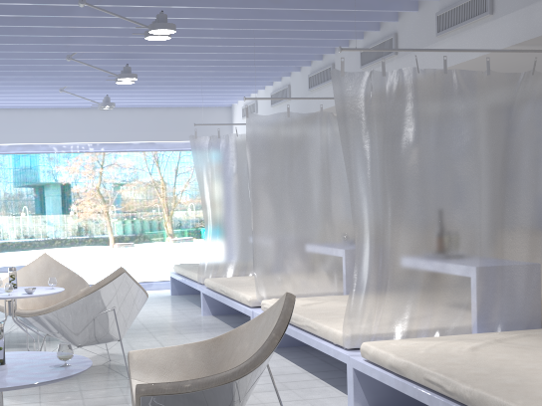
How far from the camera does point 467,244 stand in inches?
197

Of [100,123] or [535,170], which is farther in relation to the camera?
[100,123]

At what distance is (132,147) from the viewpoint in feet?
38.9

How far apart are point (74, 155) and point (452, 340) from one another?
9.61m

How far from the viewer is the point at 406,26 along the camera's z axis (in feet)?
21.3

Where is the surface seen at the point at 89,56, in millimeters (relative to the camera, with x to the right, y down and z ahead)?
(-1589, -1279, 7759)

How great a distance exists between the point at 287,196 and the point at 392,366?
2.96 meters

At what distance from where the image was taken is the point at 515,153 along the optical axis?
202 inches

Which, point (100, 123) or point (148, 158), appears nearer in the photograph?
point (100, 123)

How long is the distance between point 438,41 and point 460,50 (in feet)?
3.34

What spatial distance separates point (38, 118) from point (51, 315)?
6094 mm

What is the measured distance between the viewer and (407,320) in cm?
489

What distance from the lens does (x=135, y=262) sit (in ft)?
44.2

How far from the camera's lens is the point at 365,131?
4.83 metres

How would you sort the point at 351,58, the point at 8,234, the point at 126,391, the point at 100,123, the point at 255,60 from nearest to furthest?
the point at 126,391
the point at 351,58
the point at 255,60
the point at 100,123
the point at 8,234

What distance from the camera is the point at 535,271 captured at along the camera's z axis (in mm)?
5123

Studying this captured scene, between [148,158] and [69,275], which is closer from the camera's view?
[69,275]

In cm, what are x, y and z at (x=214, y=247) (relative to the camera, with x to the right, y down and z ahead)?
(-58, 46, 910)

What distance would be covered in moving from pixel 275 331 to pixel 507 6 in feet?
8.44

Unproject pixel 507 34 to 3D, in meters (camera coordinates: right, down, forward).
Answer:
(1.35, -0.96, 5.15)

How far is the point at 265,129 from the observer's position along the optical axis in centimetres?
698

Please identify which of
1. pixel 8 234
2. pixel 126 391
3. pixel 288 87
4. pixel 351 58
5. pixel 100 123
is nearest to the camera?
pixel 126 391

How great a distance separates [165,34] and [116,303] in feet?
5.94
